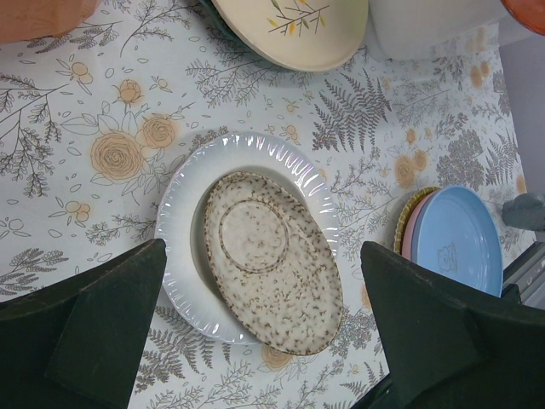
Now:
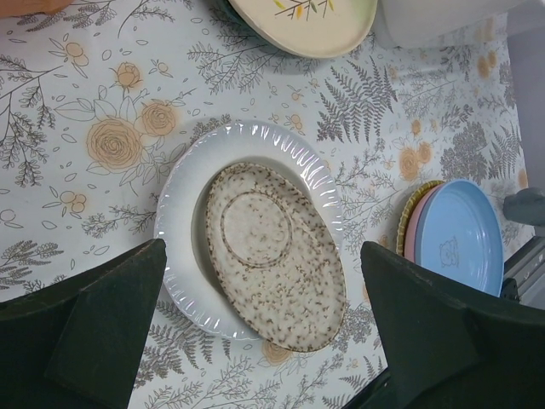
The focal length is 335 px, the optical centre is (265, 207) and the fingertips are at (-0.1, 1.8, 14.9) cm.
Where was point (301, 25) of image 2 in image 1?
[294, 40]
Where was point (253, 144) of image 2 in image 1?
[249, 154]
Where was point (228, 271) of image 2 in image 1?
[226, 276]
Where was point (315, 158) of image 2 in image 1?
[310, 166]
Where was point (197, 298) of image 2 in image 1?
[197, 303]
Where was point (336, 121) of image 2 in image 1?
[331, 131]
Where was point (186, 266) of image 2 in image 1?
[186, 271]
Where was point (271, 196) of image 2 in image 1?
[267, 204]
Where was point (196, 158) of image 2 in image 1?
[194, 168]
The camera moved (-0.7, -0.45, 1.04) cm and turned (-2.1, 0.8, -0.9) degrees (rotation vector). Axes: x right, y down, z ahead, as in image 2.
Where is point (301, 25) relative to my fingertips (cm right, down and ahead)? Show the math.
Match in image 1: (294, 40)
Lens distortion: small
With the camera's turn undone = (294, 40) rotated by (2.1, -0.8, 0.9) degrees = (293, 25)
Disparity in x = 293 - 301 = -8 px, too small to triangulate
Depth: about 31.3 cm
Right of the camera: about 3.4 cm
Down from the camera: about -17.2 cm
From the fingertips = (right, down, depth) - fingertips = (3.4, -17.2, 31.3) - (-0.1, 1.8, 14.9) = (3.5, -19.0, 16.4) cm
Between the fingers? no
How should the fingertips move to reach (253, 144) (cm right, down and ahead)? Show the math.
Match in image 1: (249, 154)
Lens distortion: small
With the camera's turn undone = (249, 154) rotated by (2.1, -0.8, 0.9) degrees = (245, 141)
Disparity in x = 245 - 253 = -8 px, too small to triangulate
Depth: about 28.2 cm
Right of the camera = (x - centre x) * depth / focal length = (253 - 265) * 28.2 / 335 = -1.0 cm
Down from the camera = (y - centre y) * depth / focal length = (144 - 207) * 28.2 / 335 = -5.3 cm
From the fingertips = (right, down, depth) - fingertips = (-1.0, -5.3, 28.2) - (-0.1, 1.8, 14.9) = (-0.9, -7.1, 13.3) cm
Between the fingers? no
